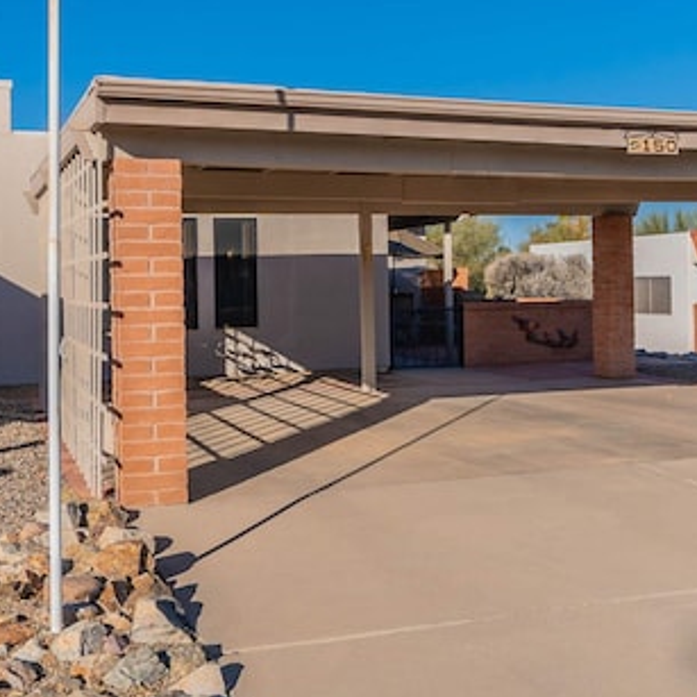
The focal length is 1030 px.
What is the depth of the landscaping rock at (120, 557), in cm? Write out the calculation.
Edge pixels: (93, 559), (147, 559)
Actual size ≈ 28.6 cm
Size in the image = 147 - 93 = 54 px
Distance from the camera = focal length * actual size / size in the image = 1030 * 28.6 / 54 = 545.5 cm
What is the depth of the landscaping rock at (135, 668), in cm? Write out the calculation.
Edge pixels: (103, 675), (166, 675)
Actual size ≈ 24.9 cm
Size in the image = 166 - 103 = 63 px
Distance from the camera = focal length * actual size / size in the image = 1030 * 24.9 / 63 = 407.1 cm
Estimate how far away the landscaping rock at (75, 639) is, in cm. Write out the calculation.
Edge pixels: (53, 653), (106, 628)
Actual size ≈ 25.4 cm
Size in the image = sqrt((106 - 53)^2 + (653 - 628)^2) = 59 px
Distance from the camera = focal length * actual size / size in the image = 1030 * 25.4 / 59 = 443.4 cm
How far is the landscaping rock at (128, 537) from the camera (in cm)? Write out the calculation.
Edge pixels: (96, 539), (153, 542)
Actual size ≈ 33.6 cm
Size in the image = sqrt((153 - 96)^2 + (542 - 539)^2) = 57 px
Distance from the camera = focal length * actual size / size in the image = 1030 * 33.6 / 57 = 607.2 cm
